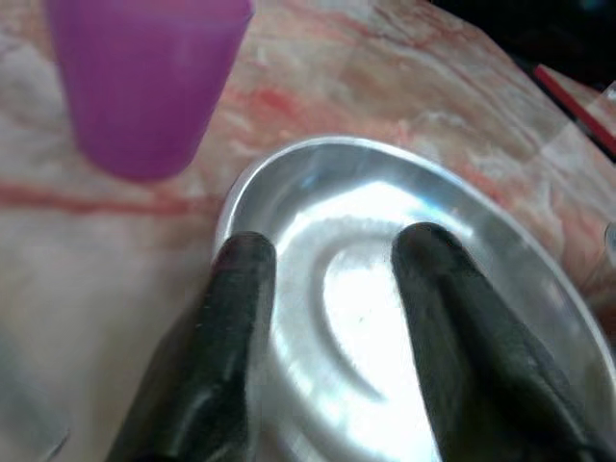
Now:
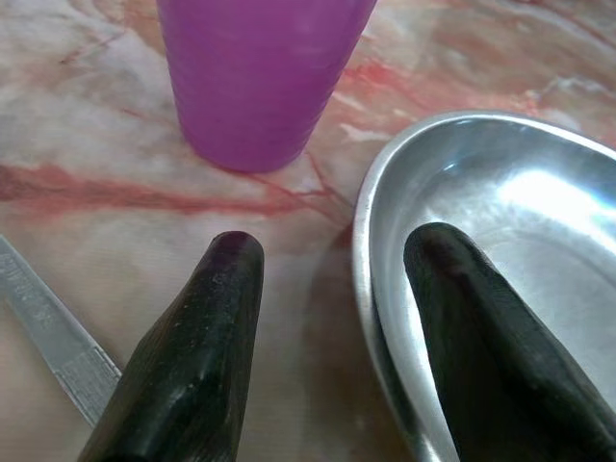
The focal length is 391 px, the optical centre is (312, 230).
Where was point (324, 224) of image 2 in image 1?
[205, 225]
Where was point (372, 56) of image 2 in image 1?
[266, 83]
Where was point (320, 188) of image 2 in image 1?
[205, 194]
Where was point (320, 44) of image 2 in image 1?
[188, 77]
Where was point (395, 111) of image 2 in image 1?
[281, 131]
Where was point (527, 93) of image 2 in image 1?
[400, 123]
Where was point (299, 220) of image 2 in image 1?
[183, 222]
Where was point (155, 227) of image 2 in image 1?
[44, 224]
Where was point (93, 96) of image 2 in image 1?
out of view
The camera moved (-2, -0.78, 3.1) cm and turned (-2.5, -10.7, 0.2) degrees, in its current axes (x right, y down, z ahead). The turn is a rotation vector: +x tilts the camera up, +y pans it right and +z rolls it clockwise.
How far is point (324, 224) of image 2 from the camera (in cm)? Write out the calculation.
Match in image 1: (205, 225)
Lens distortion: small
Without the rotation = (205, 225) rotated by (2.5, 10.7, -0.2) degrees = (280, 209)
Disparity in x = 280 - 324 = -44 px
Pixels from centre = 280 - 312 = -32 px
Depth = (focal length * move right - pixels from centre * move ahead) / disparity = (391 * (-2) - (-32) * 3.1) / (-44) = (-782 - (-99.2)) / (-44) = -682.8 / (-44) = 15.5 cm
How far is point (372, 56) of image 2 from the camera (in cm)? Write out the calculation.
Match in image 1: (266, 83)
Lens distortion: small
Without the rotation = (266, 83) rotated by (2.5, 10.7, -0.2) degrees = (339, 64)
Disparity in x = 339 - 372 = -33 px
Pixels from centre = 339 - 312 = 27 px
Depth = (focal length * move right - pixels from centre * move ahead) / disparity = (391 * (-2) - 27 * 3.1) / (-33) = (-782 - 83.7) / (-33) = -865.7 / (-33) = 26.2 cm
